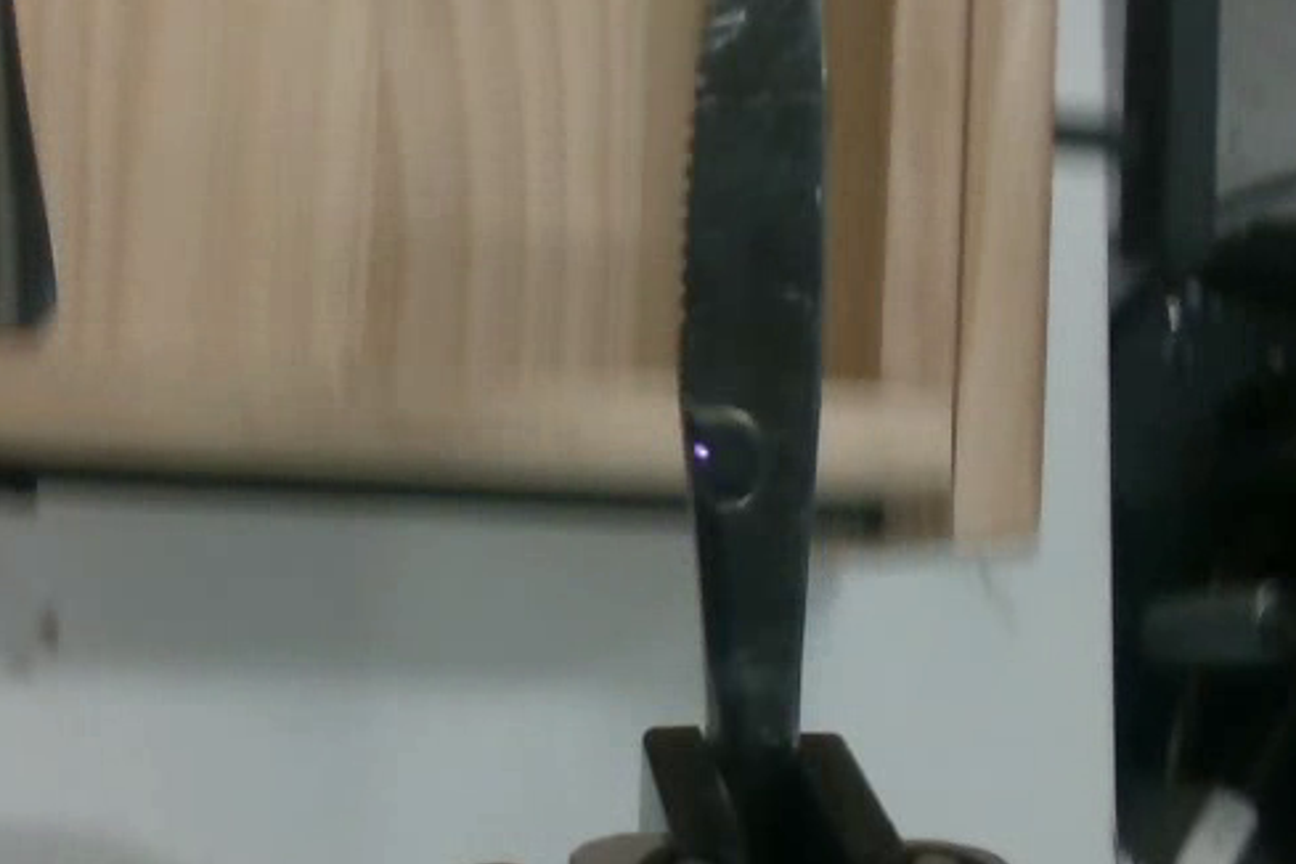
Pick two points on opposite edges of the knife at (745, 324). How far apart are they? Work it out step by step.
True size: about 1.4 cm
Edge pixels: (682, 323), (820, 327)
Apparent size = sqrt((820 - 682)^2 + (327 - 323)^2) = 138 px
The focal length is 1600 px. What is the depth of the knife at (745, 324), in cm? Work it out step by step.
Distance = focal length * true size / apparent size = 1600 * 1.4 / 138 = 16.2 cm
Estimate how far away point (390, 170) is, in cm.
40.9
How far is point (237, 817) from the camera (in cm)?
40.1
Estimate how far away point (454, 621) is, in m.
0.405
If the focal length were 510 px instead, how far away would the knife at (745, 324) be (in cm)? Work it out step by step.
Distance = focal length * true size / apparent size = 510 * 1.4 / 138 = 5.2 cm
